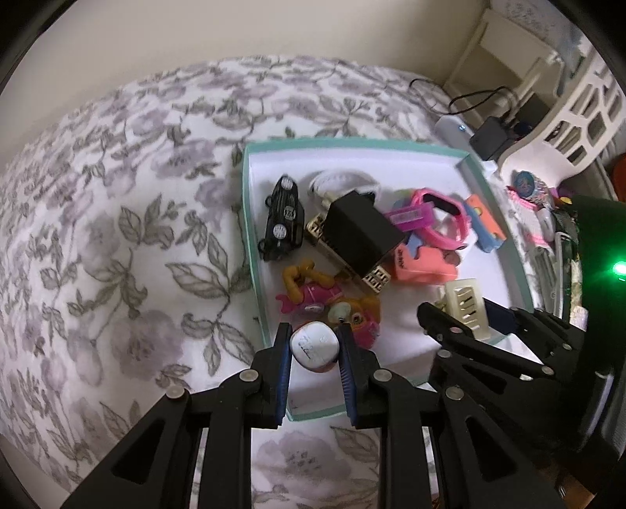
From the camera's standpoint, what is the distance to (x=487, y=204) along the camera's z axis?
245 mm

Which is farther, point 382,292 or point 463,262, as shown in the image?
point 463,262

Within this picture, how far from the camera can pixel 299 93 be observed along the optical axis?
275 mm

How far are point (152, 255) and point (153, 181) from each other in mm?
88

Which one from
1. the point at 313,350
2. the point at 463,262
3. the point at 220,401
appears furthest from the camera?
the point at 463,262

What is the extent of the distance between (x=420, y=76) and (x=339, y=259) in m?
0.525

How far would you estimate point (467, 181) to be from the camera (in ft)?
0.876

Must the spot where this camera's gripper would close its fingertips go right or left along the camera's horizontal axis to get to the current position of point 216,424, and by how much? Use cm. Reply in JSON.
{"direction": "left", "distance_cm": 2.6}

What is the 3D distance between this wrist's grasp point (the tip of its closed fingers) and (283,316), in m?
0.052

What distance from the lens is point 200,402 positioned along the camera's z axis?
0.065 m

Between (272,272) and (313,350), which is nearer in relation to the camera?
(313,350)

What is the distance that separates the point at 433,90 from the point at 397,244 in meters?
0.479

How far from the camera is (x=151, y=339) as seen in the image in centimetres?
16.0

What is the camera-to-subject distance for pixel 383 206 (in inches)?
8.95

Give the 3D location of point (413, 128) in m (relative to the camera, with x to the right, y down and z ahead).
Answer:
(0.150, -0.207, 0.288)

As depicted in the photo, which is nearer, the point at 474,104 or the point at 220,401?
the point at 220,401

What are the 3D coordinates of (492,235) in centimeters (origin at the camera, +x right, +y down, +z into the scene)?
(21.0, -3.9, 21.9)

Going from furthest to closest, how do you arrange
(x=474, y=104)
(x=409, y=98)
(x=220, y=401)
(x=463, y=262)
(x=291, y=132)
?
(x=474, y=104) → (x=409, y=98) → (x=291, y=132) → (x=463, y=262) → (x=220, y=401)

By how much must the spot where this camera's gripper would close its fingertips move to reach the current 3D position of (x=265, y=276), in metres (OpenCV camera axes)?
(-0.036, -0.029, 0.057)

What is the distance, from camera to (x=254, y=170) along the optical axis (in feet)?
0.719

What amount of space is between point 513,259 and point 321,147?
10.37 inches

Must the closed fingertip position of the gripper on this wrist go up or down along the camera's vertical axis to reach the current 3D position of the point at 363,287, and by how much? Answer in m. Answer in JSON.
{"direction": "up", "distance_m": 0.020}

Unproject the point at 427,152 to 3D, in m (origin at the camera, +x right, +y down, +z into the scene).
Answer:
(0.143, -0.144, 0.246)

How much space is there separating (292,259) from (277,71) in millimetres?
334

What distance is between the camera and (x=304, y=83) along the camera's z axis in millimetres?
287

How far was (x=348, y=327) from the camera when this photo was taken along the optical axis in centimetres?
10.9

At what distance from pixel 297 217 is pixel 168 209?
0.130 m
